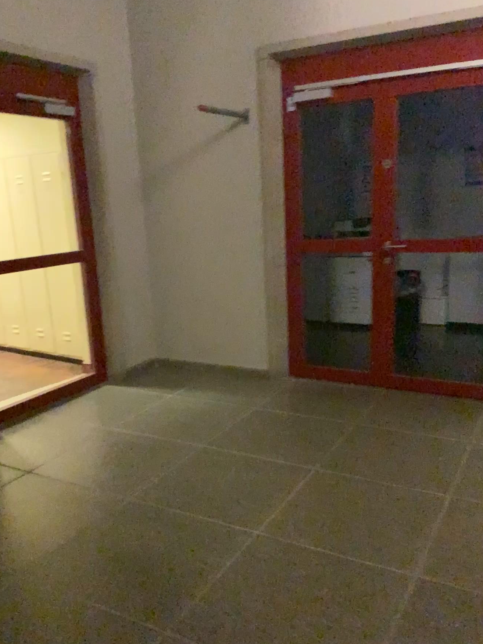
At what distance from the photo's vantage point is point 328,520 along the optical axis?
265 centimetres

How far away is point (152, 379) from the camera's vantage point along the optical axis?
4.80 meters

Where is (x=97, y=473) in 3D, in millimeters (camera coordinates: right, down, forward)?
(-787, 828, 3213)

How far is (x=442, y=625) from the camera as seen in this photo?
78.4 inches

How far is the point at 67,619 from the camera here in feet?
6.87

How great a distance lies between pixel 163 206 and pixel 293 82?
4.83 feet

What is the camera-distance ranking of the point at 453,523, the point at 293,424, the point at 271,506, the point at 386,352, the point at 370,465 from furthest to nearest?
the point at 386,352
the point at 293,424
the point at 370,465
the point at 271,506
the point at 453,523

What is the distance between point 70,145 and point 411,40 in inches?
102

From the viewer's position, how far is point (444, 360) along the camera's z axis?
4.79 meters

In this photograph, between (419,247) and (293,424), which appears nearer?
(293,424)

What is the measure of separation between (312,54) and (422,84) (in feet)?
2.61

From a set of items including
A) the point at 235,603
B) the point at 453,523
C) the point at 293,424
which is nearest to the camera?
the point at 235,603

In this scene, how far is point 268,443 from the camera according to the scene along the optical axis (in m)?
3.51

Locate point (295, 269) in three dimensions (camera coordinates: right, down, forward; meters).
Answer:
(0.43, -0.42, 4.68)

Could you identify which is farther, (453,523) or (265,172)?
(265,172)

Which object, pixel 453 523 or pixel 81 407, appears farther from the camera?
pixel 81 407

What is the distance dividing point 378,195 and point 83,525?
288cm

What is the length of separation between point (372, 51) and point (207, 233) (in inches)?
71.4

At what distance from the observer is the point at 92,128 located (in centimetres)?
463

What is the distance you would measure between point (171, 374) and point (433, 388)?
6.83 ft

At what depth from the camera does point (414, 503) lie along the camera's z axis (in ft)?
9.03

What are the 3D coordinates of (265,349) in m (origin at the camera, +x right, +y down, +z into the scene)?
(0.20, 0.23, 4.82)

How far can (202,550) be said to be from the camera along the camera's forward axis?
8.11 feet
